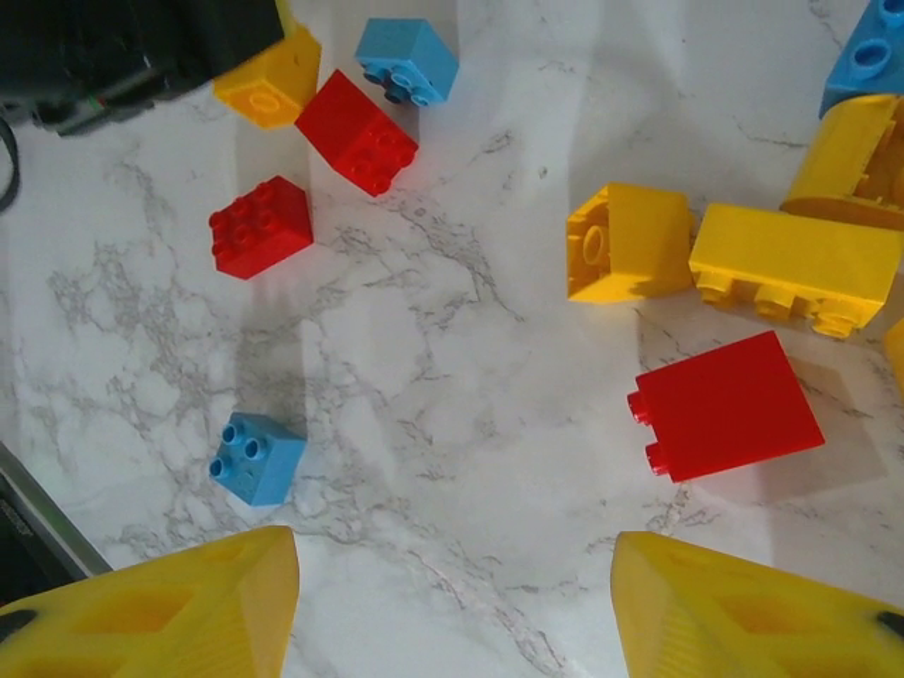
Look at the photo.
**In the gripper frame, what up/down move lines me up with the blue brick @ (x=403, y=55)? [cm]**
up: 8.5 cm

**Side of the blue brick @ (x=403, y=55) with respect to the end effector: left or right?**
left

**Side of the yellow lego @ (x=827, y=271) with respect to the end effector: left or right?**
right

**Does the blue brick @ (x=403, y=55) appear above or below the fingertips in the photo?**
above

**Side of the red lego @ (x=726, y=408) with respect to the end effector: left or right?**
right

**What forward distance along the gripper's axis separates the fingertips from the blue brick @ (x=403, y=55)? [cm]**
18.5 cm

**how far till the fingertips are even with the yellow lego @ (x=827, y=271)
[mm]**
69 mm

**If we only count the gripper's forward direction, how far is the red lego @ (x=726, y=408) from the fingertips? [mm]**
58 mm

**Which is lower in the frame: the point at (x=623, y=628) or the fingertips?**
the point at (x=623, y=628)

